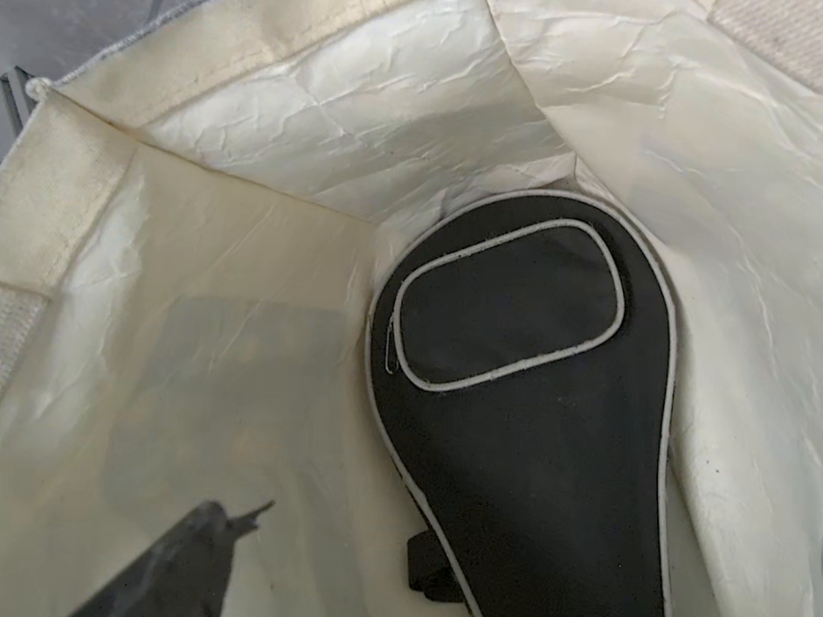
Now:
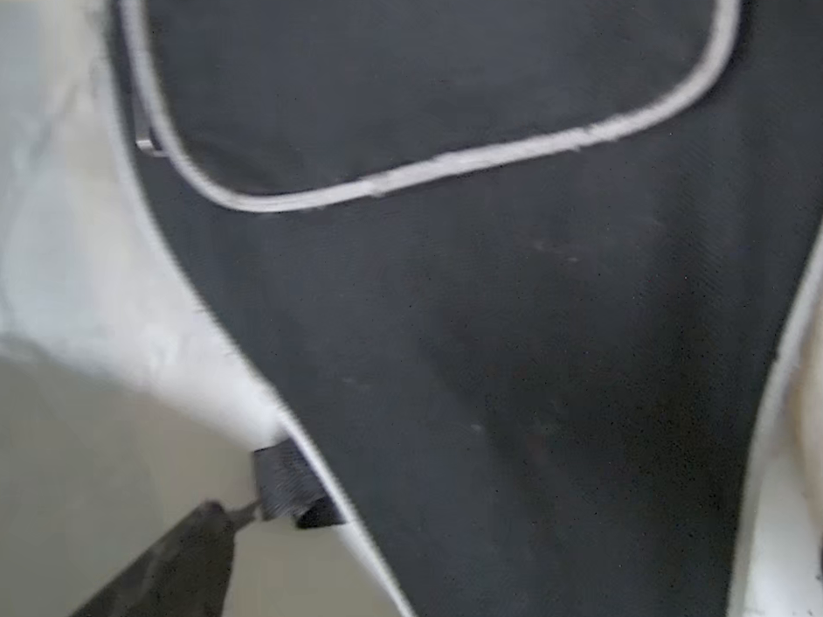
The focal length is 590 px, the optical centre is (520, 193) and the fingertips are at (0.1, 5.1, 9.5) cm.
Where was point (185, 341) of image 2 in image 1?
[376, 478]
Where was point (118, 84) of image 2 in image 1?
[373, 345]
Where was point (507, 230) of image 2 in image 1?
[543, 393]
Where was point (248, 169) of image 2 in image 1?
[434, 374]
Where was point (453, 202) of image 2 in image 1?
[520, 382]
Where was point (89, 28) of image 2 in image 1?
[365, 322]
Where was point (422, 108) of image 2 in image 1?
[507, 345]
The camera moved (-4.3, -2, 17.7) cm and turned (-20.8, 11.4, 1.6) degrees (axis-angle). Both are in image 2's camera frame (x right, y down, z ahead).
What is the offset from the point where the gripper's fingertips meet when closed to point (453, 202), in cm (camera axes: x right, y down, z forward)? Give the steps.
Same point in image 1: (520, 382)
Lens distortion: small, but non-square pixels can throw off triangulation
Depth by eye ≈ 15.4 cm
Right of the camera = (x - centre x) * depth / focal length = (453 - 520) * 15.4 / 590 = -1.7 cm
Down from the camera = (y - centre y) * depth / focal length = (202 - 193) * 15.4 / 590 = 0.2 cm
Offset = (right, down, depth) - fingertips = (-1.7, 0.2, 15.4) - (0.1, 5.1, 9.5) = (-1.8, -4.9, 5.9) cm
If I closed now, would that point be between the fingertips? no
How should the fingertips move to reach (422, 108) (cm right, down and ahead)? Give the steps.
Same point in image 1: (507, 345)
Lens distortion: small, but non-square pixels can throw off triangulation
Depth by eye ≈ 15.2 cm
Right of the camera ≈ -2.5 cm
Down from the camera ≈ -2.0 cm
Offset = (right, down, depth) - fingertips = (-2.5, -2.0, 15.2) - (0.1, 5.1, 9.5) = (-2.6, -7.1, 5.7) cm
If I closed now, would that point be between the fingertips? no
